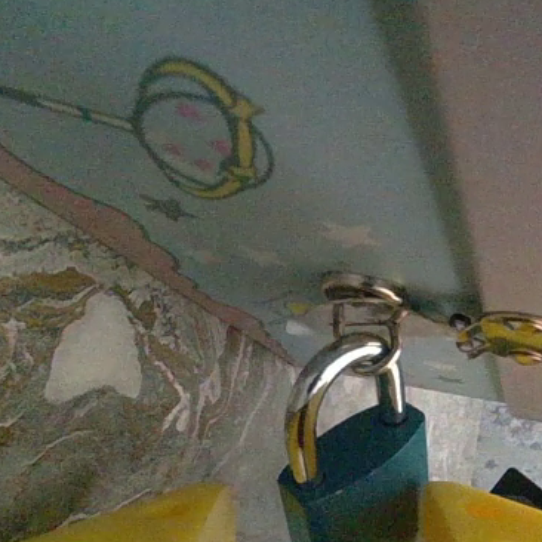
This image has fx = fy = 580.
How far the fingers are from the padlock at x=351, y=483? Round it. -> ~1 cm.
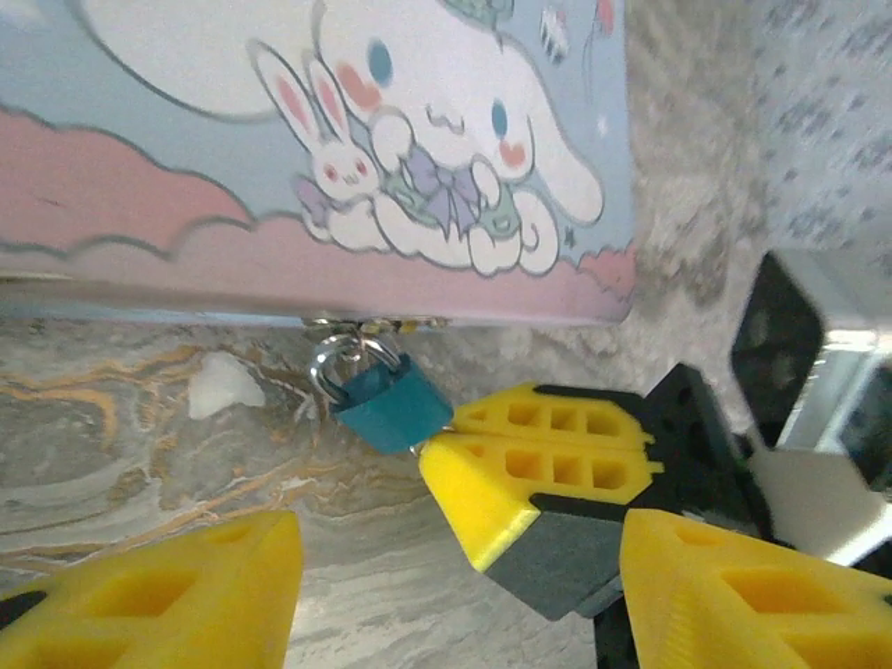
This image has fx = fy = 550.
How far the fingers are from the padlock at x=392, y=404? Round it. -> ~5 cm.
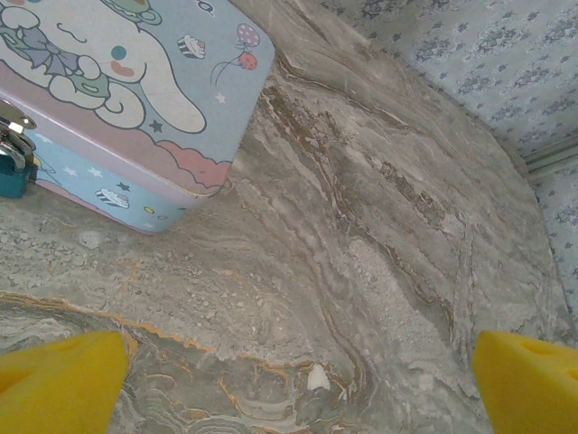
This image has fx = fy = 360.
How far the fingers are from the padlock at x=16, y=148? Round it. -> ~15 cm.
